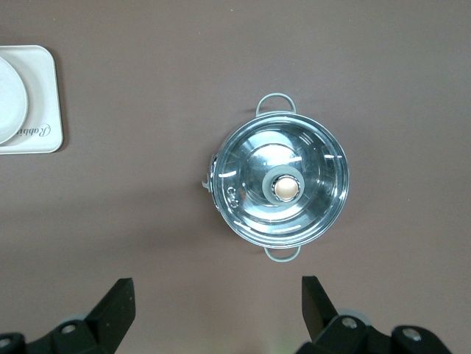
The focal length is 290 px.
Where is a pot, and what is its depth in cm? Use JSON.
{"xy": [277, 184], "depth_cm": 45.1}
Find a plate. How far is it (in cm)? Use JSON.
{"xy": [13, 96], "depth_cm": 59.9}
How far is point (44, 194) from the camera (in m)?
0.63
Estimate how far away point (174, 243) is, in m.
0.65
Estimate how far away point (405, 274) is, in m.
0.66
